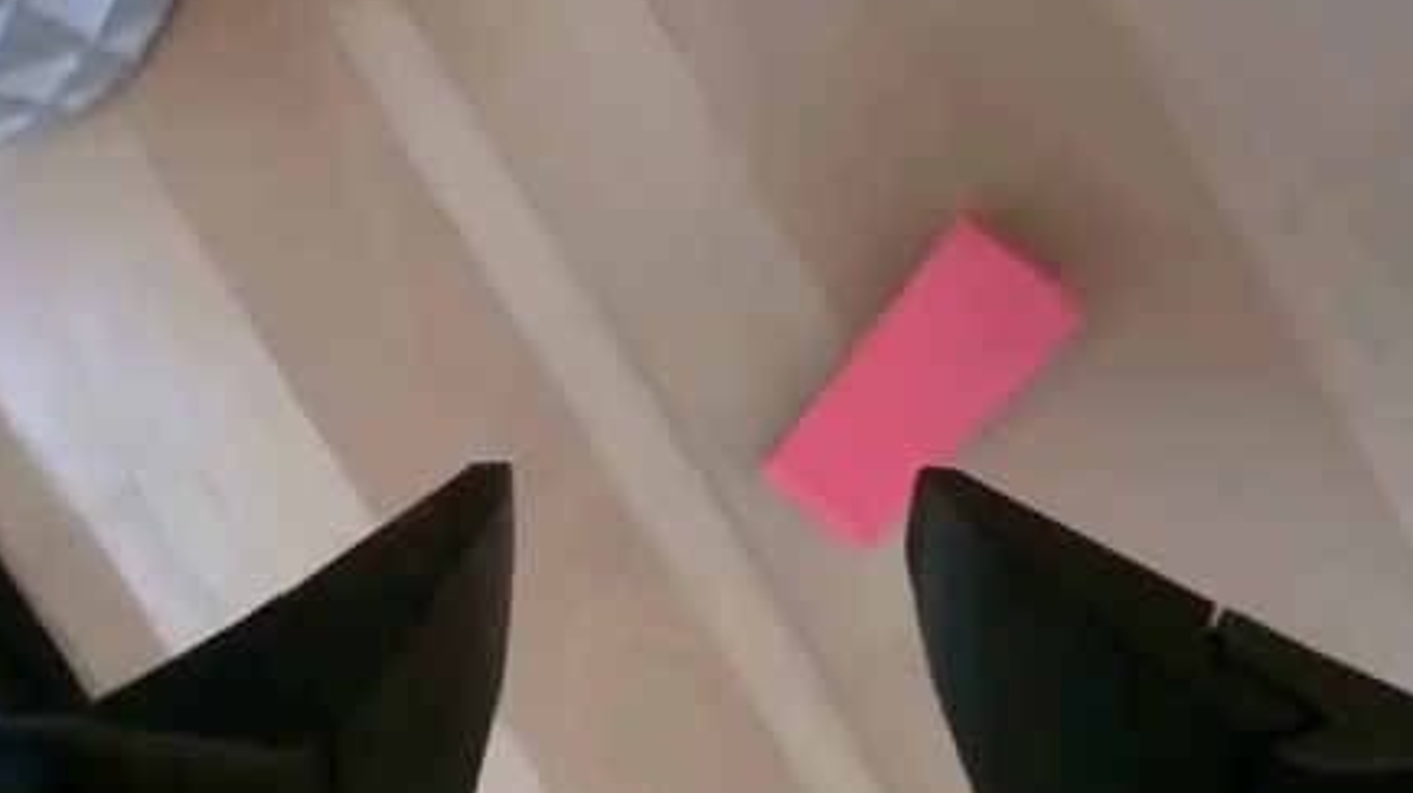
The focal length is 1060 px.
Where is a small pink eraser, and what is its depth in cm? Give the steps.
Pixel: (977, 321)
Endpoints: (816, 520), (1027, 263)
Span in pixels = sqrt((1027 - 816)^2 + (520 - 263)^2) = 333 px
Physical span: about 4.7 cm
Depth = focal length * physical span / span in pixels = 1060 * 4.7 / 333 = 15.0 cm
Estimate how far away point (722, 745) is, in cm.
17.4
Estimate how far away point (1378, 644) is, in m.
0.134
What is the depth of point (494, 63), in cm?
15.8
